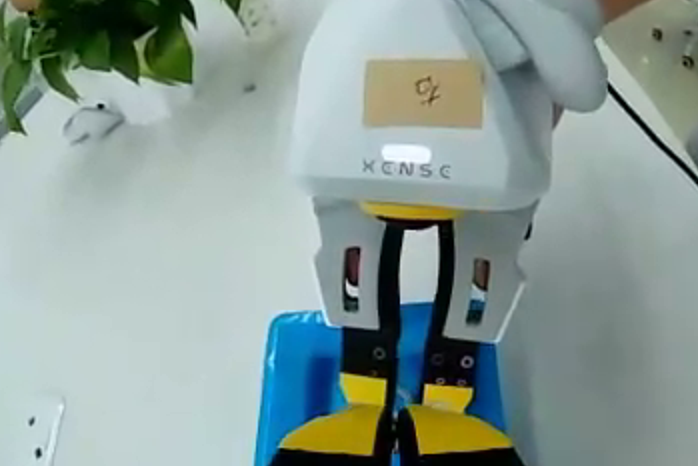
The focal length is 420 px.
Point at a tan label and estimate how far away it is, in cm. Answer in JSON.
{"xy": [409, 93], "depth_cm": 8.9}
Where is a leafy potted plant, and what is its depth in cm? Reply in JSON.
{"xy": [115, 13], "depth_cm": 34.7}
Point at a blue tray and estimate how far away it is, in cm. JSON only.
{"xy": [301, 355], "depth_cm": 24.3}
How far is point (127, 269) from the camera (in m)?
0.34
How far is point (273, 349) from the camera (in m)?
0.22
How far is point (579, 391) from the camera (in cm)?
22.6
